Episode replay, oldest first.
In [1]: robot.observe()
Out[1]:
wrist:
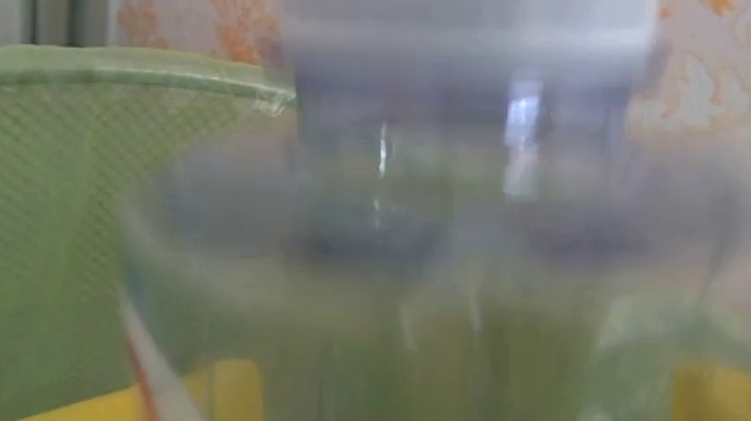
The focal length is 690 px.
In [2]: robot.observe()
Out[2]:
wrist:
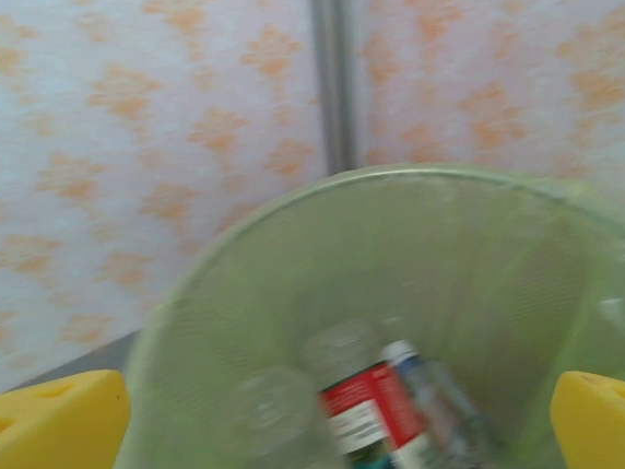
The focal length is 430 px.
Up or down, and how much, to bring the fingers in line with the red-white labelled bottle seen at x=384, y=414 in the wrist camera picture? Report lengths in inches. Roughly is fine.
6 inches down
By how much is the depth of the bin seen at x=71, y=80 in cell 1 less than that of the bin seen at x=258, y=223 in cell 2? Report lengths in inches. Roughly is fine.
4 inches
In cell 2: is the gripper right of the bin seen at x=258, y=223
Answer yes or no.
yes
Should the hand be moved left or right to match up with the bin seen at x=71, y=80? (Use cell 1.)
left
